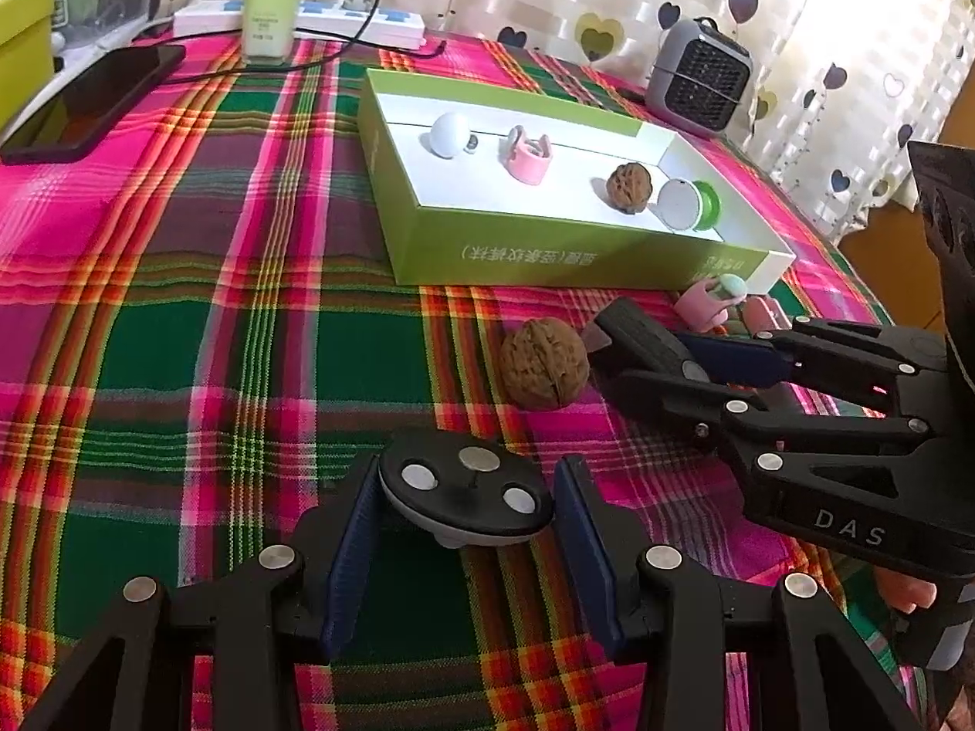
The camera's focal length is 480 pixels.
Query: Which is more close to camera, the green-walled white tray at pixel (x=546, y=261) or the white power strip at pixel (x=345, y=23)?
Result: green-walled white tray
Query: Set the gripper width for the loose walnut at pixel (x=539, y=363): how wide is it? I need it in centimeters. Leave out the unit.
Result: 2.9
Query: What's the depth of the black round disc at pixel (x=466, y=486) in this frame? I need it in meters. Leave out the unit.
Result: 0.108
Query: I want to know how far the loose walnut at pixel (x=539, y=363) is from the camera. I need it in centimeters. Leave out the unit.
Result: 14.7
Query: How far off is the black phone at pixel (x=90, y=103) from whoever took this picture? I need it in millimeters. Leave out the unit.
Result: 199
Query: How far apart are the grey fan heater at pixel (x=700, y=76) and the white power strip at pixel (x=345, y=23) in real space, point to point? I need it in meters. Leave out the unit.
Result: 0.385
